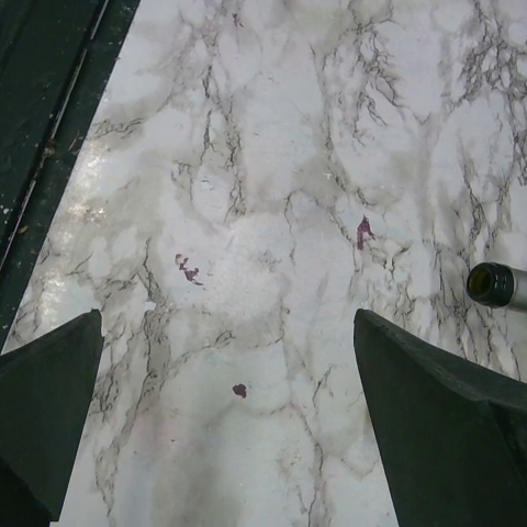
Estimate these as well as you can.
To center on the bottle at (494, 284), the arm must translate right.
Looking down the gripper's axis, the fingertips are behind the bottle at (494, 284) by 8 cm.
